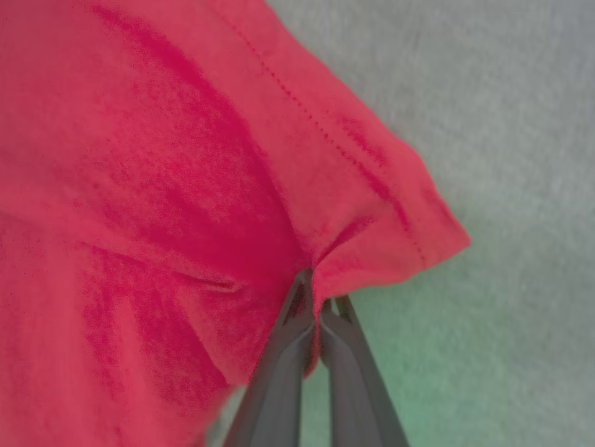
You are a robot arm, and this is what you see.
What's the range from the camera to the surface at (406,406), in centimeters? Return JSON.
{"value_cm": 10.6}
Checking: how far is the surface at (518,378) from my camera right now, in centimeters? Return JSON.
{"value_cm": 10.7}
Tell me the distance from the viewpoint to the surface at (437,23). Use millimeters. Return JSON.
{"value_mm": 112}
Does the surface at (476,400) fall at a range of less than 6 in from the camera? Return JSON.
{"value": true}
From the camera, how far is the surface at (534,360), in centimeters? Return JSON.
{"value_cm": 10.7}
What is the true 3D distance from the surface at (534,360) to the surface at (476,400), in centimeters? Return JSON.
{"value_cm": 2.6}
